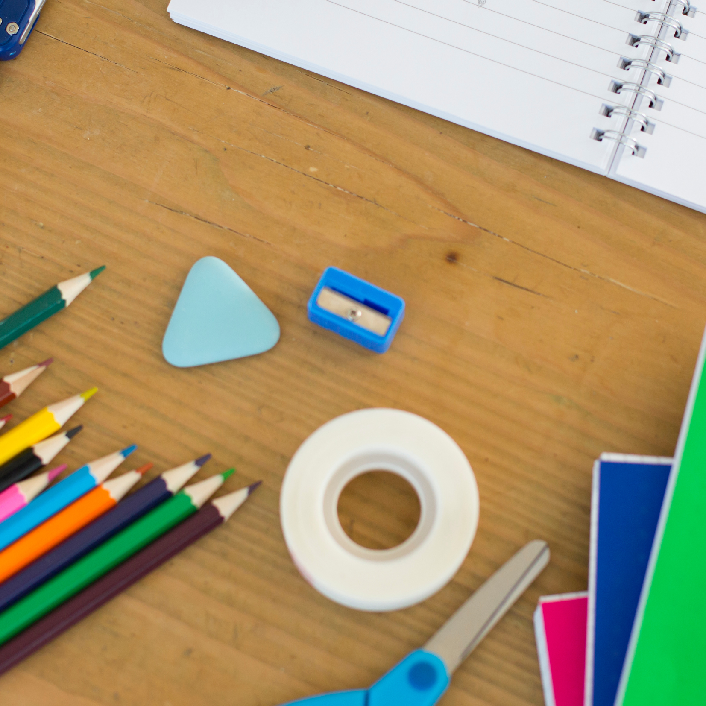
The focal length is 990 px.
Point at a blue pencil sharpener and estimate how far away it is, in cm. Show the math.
Location: (356, 310)
Edge pixels: (315, 288), (398, 329)
Size in the image = √((398 − 315)² + (329 − 288)²) = 93 px
Physical size ≈ 2.7 cm
Depth = focal length × physical size / size in the image = 990 × 2.7 / 93 = 28.7 cm
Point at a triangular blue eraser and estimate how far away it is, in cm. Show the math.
Location: (218, 318)
Edge pixels: (164, 337), (263, 303)
Size in the image = √((263 − 164)² + (337 − 303)²) = 105 px
Physical size ≈ 3.1 cm
Depth = focal length × physical size / size in the image = 990 × 3.1 / 105 = 29.2 cm
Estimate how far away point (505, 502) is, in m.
0.29
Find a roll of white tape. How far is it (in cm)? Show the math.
Location: (355, 460)
Edge pixels: (359, 607), (399, 411)
Size in the image = √((399 − 359)² + (607 − 411)²) = 200 px
Physical size ≈ 5.3 cm
Depth = focal length × physical size / size in the image = 990 × 5.3 / 200 = 26.2 cm
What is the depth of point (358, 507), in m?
0.29
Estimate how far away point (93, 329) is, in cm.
30.0
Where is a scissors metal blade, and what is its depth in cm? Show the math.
Location: (487, 605)
Edge pixels: (439, 657), (546, 542)
Size in the image = √((546 − 439)² + (657 − 542)²) = 157 px
Physical size ≈ 4.4 cm
Depth = focal length × physical size / size in the image = 990 × 4.4 / 157 = 27.7 cm
